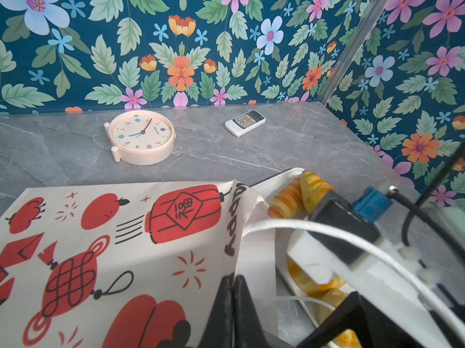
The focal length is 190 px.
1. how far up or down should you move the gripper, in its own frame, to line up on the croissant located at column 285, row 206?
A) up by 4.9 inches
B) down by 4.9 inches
B) down by 4.9 inches
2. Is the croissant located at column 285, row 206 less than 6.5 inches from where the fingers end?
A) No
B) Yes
A) No
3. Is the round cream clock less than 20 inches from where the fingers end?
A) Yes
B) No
A) Yes
